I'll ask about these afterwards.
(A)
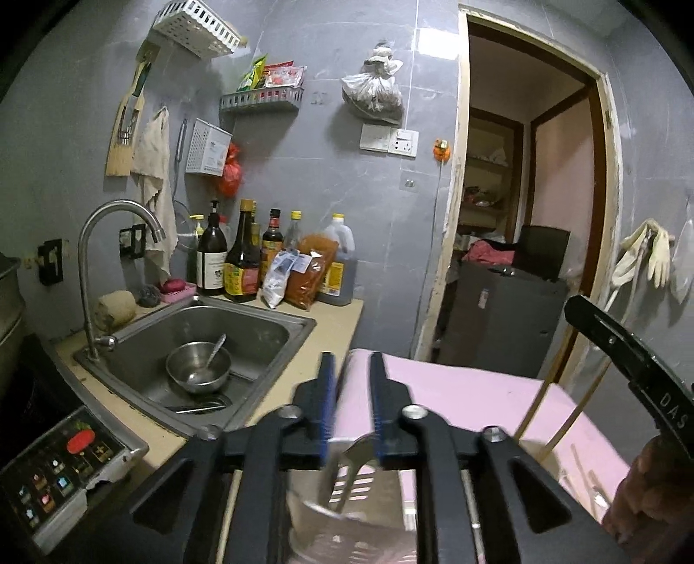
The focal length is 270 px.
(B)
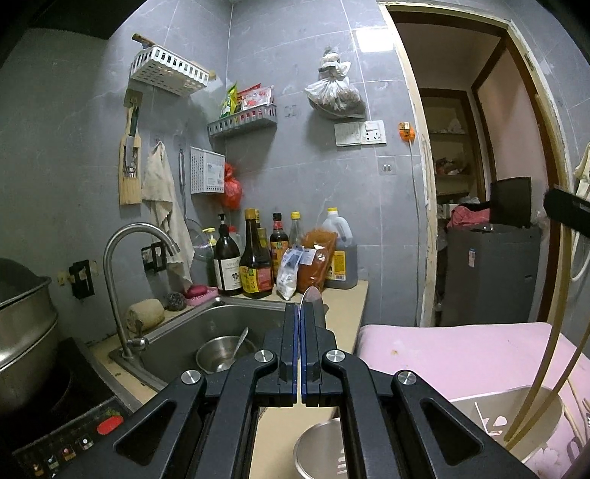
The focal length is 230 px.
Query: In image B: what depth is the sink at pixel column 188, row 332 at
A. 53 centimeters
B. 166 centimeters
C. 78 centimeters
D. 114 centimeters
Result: A. 53 centimeters
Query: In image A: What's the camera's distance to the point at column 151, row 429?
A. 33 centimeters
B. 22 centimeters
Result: B. 22 centimeters
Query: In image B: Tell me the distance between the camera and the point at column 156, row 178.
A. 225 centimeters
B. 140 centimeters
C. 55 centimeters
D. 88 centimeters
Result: C. 55 centimeters
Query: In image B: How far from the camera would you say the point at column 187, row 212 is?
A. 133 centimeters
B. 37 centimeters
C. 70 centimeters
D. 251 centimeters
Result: C. 70 centimeters
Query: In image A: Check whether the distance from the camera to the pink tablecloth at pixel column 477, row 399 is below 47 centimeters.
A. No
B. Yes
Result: B. Yes
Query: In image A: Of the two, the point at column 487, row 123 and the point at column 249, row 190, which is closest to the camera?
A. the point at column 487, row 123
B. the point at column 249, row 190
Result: B. the point at column 249, row 190
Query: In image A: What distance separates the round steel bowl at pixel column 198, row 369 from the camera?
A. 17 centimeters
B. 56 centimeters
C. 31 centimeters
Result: B. 56 centimeters
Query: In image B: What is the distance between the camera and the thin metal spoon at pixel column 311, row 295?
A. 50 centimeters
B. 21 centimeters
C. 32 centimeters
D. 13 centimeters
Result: D. 13 centimeters
